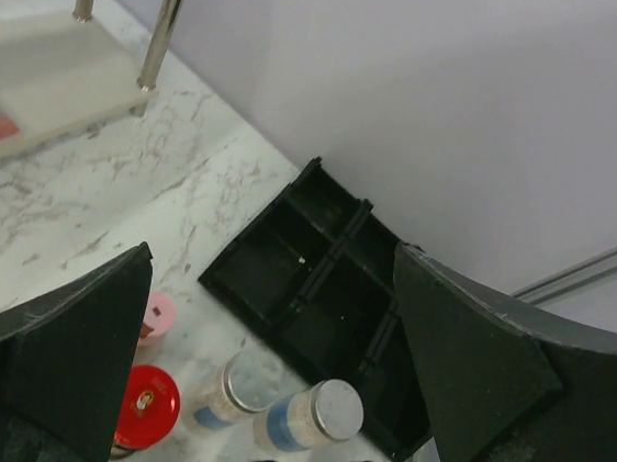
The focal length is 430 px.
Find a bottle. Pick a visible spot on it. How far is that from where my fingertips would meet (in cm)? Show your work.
Where the fingertips would meet: pixel (271, 259), depth ≈ 14.9 cm
Bottle: pixel (243, 387), depth ≈ 39.6 cm
Ahead = object depth - fingertip depth = 39.6 - 14.9 = 24.7 cm
Right of the fingertips ≈ -2.9 cm
Down from the fingertips ≈ 15.4 cm
Distance = √(ahead² + right² + down²) = √(24.7² + (-2.9)² + 15.4²) = 29.3 cm
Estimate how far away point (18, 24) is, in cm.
60.9
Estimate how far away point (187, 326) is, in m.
0.558
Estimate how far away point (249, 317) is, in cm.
57.1
